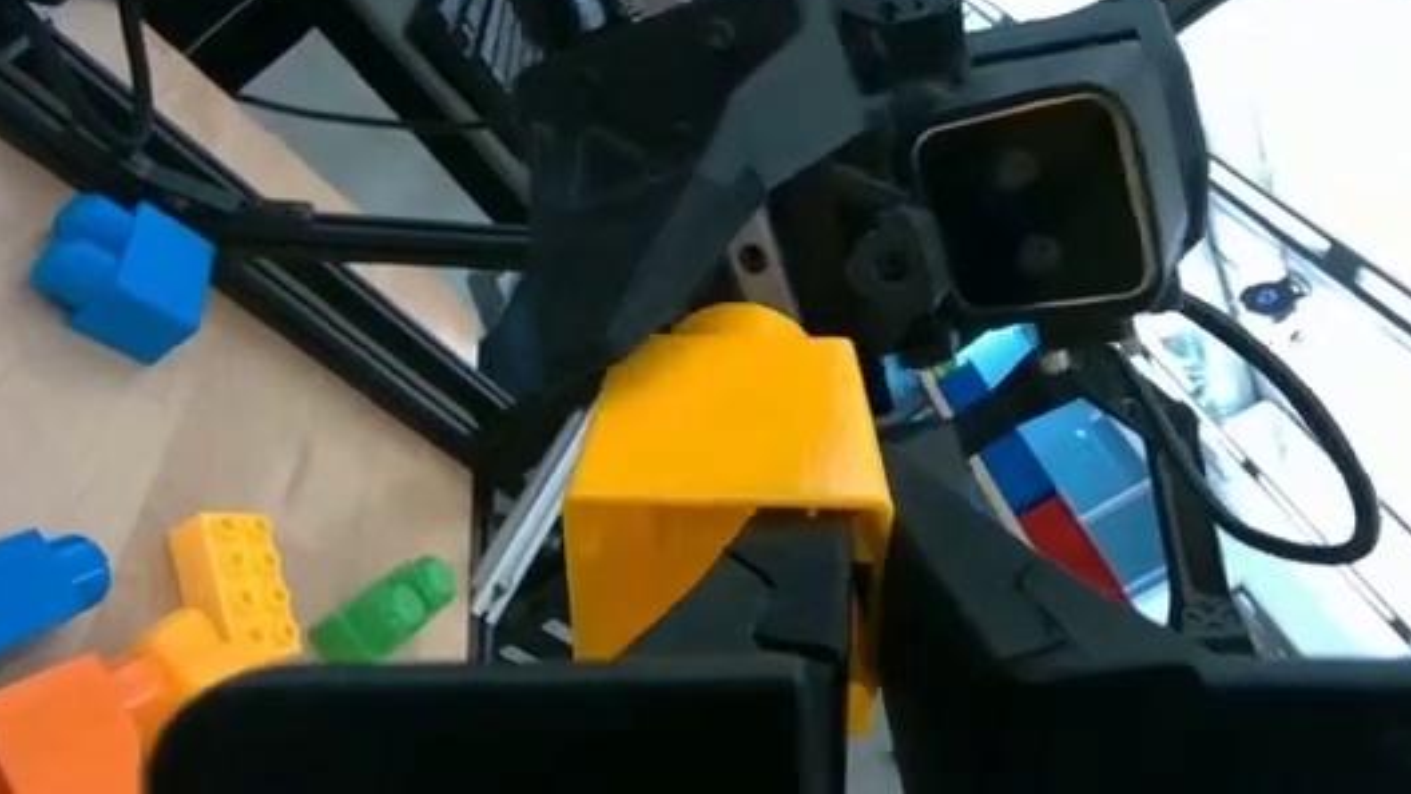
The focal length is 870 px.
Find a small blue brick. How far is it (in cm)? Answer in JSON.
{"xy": [124, 263], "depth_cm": 37.0}
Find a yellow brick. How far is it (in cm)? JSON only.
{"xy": [225, 541], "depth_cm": 35.0}
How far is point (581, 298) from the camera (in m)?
0.119
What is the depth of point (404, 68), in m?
0.722
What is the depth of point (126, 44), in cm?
42.5
